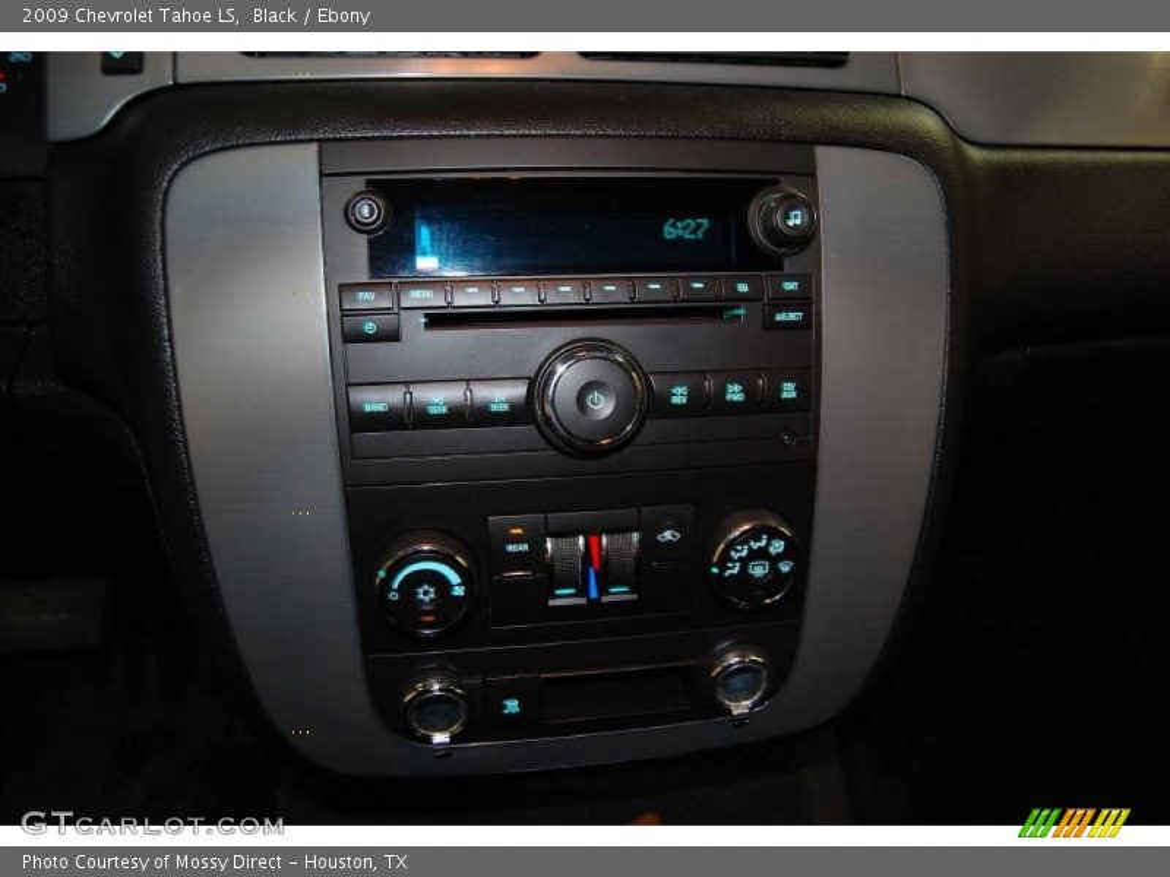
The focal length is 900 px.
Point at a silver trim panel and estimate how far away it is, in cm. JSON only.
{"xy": [300, 467], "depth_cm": 34.5}
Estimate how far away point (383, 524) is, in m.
0.353
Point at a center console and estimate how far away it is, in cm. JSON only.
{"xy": [559, 436], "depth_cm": 34.3}
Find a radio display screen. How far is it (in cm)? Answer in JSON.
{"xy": [566, 227], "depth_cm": 34.3}
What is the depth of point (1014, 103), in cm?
38.2
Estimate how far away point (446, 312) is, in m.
0.335
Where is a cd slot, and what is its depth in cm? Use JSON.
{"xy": [587, 316], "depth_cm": 34.6}
